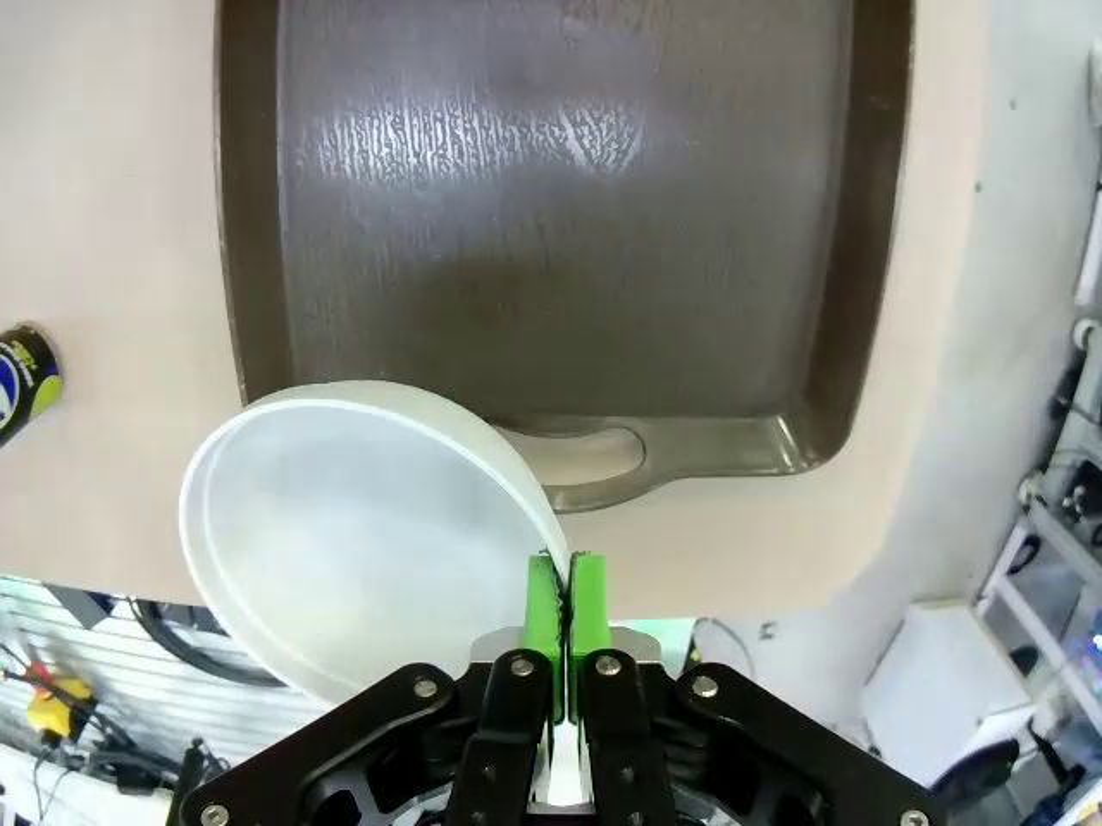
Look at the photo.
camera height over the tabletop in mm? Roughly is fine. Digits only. 274
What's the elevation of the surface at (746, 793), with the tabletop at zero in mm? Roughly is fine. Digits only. 228
